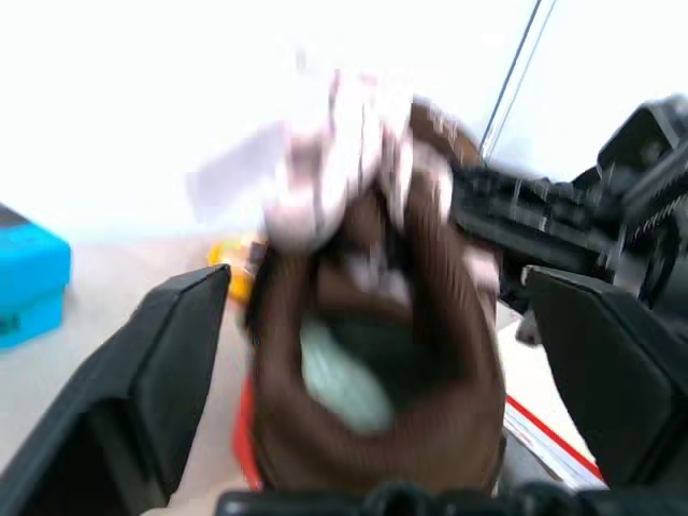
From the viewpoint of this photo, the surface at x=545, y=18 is 36 inches away.
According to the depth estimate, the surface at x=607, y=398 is 3 inches from the camera.
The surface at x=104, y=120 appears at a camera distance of 18 inches.
